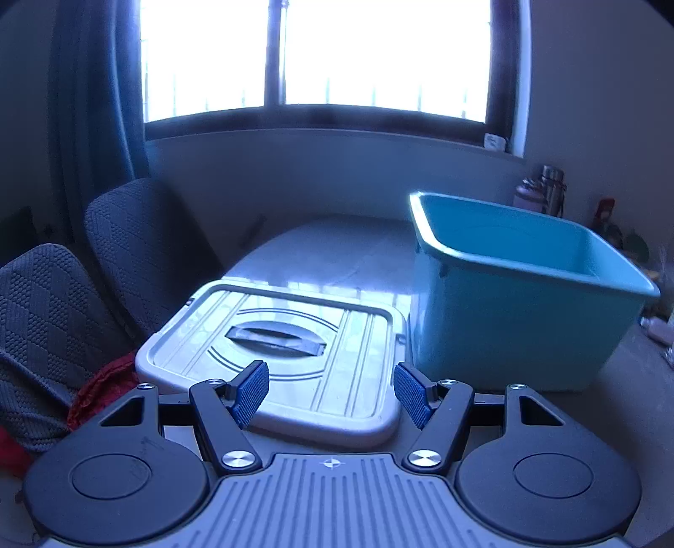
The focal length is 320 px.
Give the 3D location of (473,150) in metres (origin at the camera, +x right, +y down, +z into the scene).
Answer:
(0.363, -0.370, 0.699)

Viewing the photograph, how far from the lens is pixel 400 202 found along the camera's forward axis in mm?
809

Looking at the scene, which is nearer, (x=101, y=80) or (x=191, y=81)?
(x=101, y=80)

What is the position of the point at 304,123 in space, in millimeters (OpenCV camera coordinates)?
(-85, -519, 866)

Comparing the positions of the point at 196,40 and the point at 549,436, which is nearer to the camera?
the point at 549,436

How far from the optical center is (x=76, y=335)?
1.666ft

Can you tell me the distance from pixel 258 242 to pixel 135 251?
15.02 inches

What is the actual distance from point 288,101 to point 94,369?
928 mm

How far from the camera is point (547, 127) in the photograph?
611 mm

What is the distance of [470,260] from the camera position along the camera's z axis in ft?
0.750

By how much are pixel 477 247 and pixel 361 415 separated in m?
0.292

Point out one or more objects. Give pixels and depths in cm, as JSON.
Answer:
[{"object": "lid", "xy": [295, 337], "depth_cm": 38.7}]

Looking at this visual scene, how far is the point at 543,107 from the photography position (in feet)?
1.925

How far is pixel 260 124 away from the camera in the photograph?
2.785 feet

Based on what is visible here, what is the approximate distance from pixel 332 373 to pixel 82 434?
0.966 feet

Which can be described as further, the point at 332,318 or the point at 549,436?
the point at 332,318

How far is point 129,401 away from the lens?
0.078 m

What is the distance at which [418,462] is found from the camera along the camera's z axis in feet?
0.197
